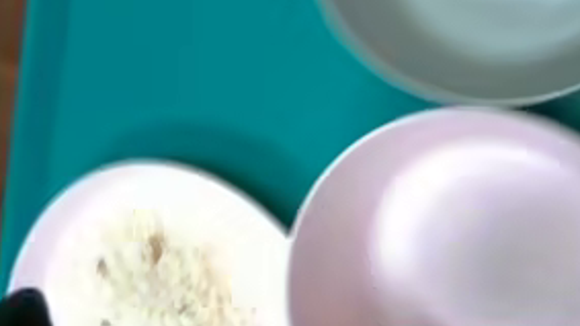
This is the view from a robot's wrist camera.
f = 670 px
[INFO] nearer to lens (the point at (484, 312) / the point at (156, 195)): The point at (484, 312).
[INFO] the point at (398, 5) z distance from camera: 23.0 centimeters.
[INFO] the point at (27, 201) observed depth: 34.5 centimeters.
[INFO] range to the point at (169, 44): 29.8 centimeters.
